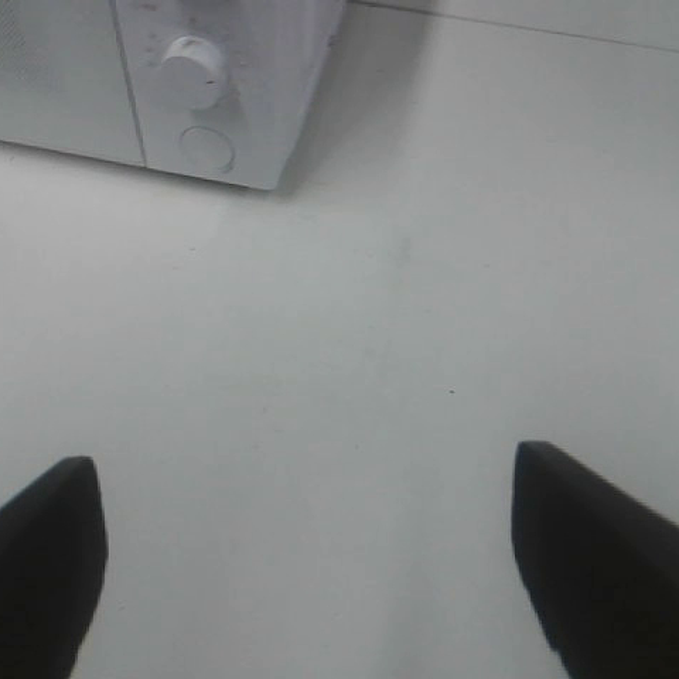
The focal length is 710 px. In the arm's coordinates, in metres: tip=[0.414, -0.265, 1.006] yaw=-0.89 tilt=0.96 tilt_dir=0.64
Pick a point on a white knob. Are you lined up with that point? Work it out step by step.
White knob: at (194, 64)
Spot straight below the gripper: below the picture
Error right in the picture: about -0.042 m
Error up in the picture: about 0.283 m
Picture right, in the arm's axes = (cos(yaw), sin(yaw)) = (cos(-0.89), sin(-0.89)) = (0.629, -0.777)
Picture up, in the arm's axes = (-sin(yaw), cos(yaw)) = (0.777, 0.629)
Move = error right * picture right + error up * picture up = -0.042 * (0.629, -0.777) + 0.283 * (0.777, 0.629) = (0.193, 0.211) m
Target = tip + move = (0.414, -0.265) + (0.193, 0.211) = (0.607, -0.054) m
Distance to move = sqrt(0.193^2 + 0.211^2) = 0.286 m
Lined up (within 0.02 m)? 0.286 >= 0.02, so no
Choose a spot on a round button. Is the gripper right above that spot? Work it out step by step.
Round button: at (207, 147)
Spot straight below the gripper: below the picture
Error right in the picture: about -0.038 m
Error up in the picture: about 0.297 m
Picture right, in the arm's axes = (cos(yaw), sin(yaw)) = (cos(-0.89), sin(-0.89)) = (0.629, -0.777)
Picture up, in the arm's axes = (-sin(yaw), cos(yaw)) = (0.777, 0.629)
Move = error right * picture right + error up * picture up = -0.038 * (0.629, -0.777) + 0.297 * (0.777, 0.629) = (0.207, 0.216) m
Target = tip + move = (0.414, -0.265) + (0.207, 0.216) = (0.621, -0.049) m
Distance to move = sqrt(0.207^2 + 0.216^2) = 0.299 m
Lined up (within 0.02 m)? 0.299 >= 0.02, so no
